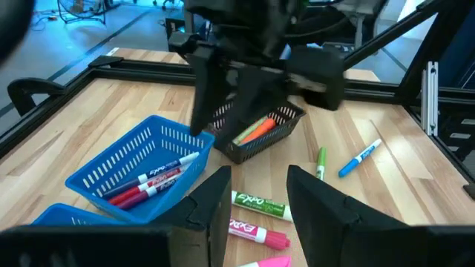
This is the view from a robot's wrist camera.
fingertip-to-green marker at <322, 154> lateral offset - right: 0.126 metres
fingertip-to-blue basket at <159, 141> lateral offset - left: 0.138 metres
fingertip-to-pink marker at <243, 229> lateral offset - left: 0.006 metres
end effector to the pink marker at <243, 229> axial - 0.129 metres
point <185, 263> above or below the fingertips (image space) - below
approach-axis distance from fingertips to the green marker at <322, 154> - 0.264 metres
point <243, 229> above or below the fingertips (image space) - below
